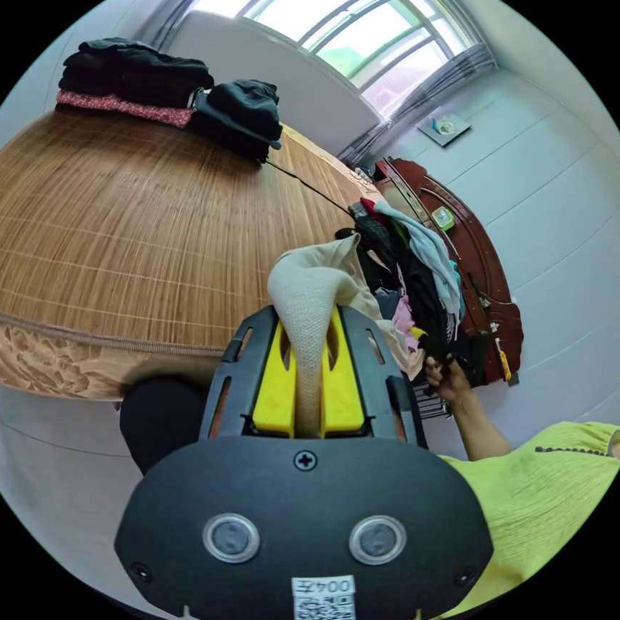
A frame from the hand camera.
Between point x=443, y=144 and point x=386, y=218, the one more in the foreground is point x=386, y=218.
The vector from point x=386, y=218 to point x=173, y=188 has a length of 1027 mm.
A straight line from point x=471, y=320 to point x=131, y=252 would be 1838 mm long.
